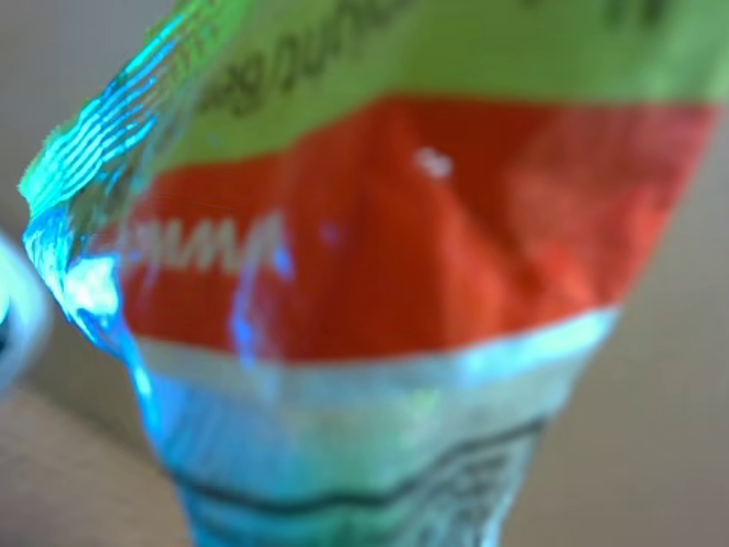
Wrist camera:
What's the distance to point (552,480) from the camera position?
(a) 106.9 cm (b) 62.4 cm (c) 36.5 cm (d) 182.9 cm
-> c
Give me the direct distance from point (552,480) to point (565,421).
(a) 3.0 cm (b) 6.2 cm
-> b
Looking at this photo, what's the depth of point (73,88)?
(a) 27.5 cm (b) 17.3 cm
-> b
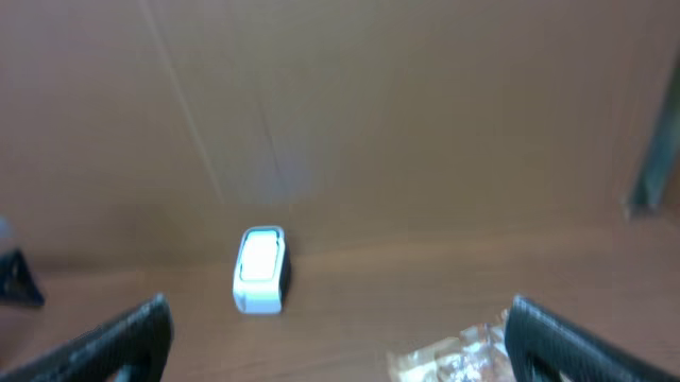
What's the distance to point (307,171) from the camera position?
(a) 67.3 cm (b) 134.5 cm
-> a
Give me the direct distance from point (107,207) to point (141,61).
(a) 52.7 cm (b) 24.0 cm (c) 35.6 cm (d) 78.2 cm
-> c
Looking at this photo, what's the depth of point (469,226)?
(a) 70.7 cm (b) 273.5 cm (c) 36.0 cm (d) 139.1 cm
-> a
